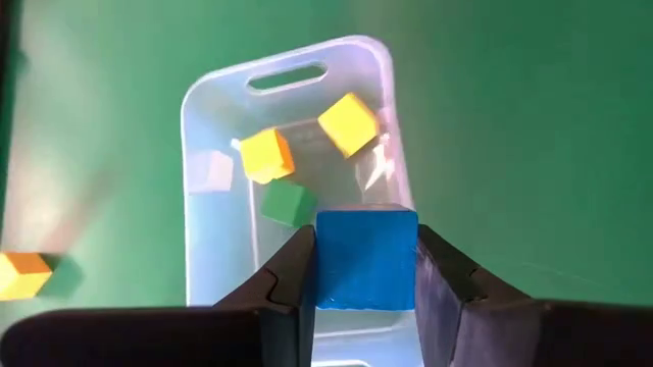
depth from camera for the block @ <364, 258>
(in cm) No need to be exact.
10 cm.
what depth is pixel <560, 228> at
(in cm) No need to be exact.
22 cm.
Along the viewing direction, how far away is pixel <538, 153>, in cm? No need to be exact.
24 cm.
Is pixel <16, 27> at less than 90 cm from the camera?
Yes.
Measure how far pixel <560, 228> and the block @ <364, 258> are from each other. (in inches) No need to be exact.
8 in.
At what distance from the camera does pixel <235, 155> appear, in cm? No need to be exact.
27 cm.
